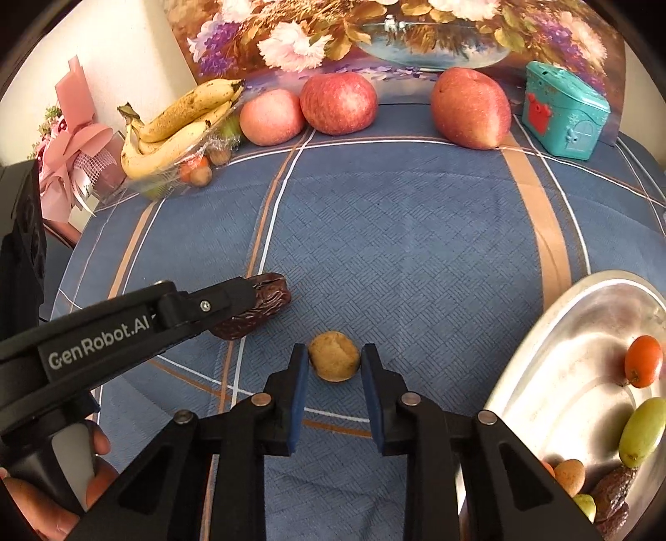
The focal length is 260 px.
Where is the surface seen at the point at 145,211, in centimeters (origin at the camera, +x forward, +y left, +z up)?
(28.6, 27.0, 10.8)

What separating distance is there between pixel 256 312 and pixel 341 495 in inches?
4.60

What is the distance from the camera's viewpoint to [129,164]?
23.3cm

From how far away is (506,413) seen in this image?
0.312 feet

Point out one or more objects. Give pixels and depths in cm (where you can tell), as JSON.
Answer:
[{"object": "nut", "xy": [334, 361], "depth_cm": 11.9}, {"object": "tray", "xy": [553, 374]}]

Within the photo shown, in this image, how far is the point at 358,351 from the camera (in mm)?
139

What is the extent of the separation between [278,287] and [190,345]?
0.09 meters

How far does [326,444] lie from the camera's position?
123 mm

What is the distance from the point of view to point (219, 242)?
20.4 cm

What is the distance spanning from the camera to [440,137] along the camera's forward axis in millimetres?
191

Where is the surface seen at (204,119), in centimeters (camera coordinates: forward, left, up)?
(22.0, 14.7, 19.1)

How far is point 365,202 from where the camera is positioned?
0.18m

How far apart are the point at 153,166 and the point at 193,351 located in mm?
226

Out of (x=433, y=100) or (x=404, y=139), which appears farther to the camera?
(x=404, y=139)

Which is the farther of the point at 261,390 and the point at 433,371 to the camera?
the point at 261,390

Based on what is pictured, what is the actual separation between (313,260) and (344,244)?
0.90 inches

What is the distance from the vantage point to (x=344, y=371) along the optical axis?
0.392 ft

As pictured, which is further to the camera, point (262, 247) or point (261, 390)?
point (262, 247)
